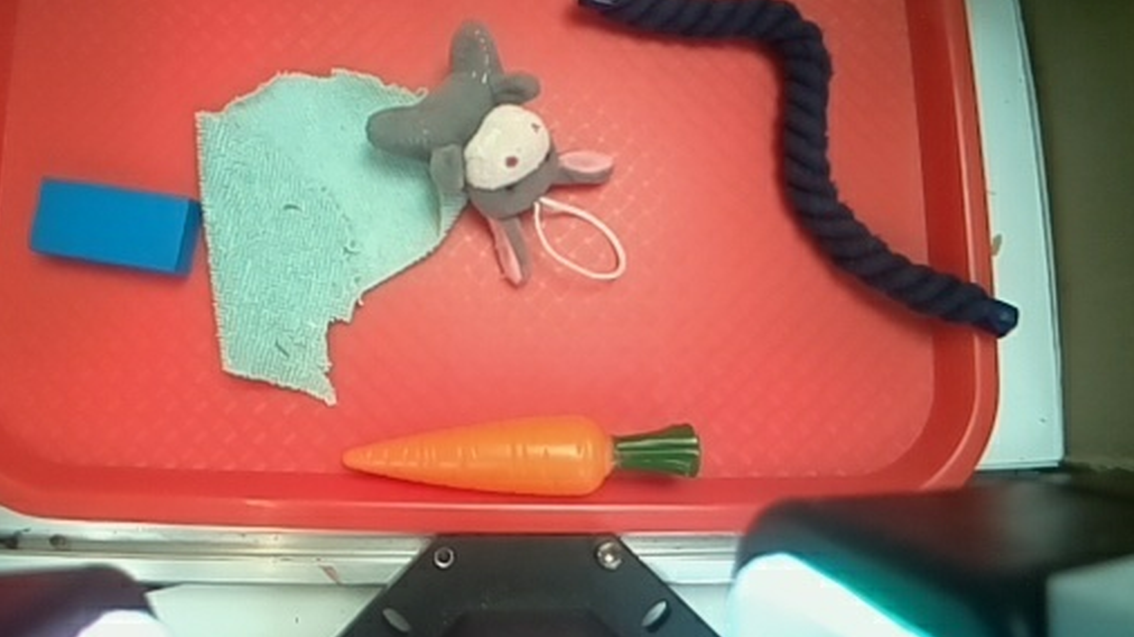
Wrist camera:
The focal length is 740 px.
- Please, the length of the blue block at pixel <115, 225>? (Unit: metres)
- 0.064 metres.
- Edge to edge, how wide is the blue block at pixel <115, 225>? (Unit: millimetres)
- 29 millimetres.
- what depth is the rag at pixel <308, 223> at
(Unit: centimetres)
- 27.8 centimetres.
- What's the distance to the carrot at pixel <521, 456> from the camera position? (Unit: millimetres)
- 255 millimetres.
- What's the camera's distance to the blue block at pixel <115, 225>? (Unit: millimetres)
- 273 millimetres.
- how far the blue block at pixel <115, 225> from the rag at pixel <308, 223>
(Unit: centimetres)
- 7.2 centimetres.
